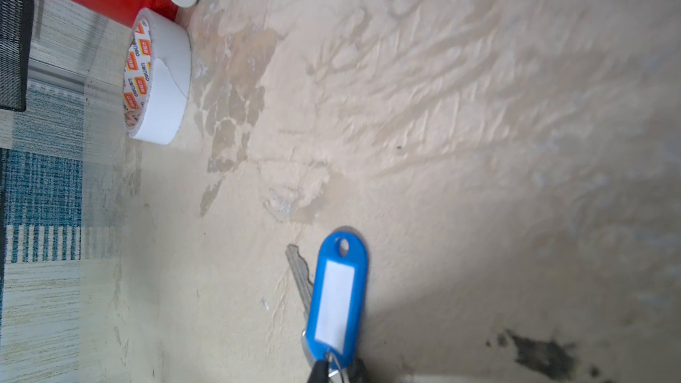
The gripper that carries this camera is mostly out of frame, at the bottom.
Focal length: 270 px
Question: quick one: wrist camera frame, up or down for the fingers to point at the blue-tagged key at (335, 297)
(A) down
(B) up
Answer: B

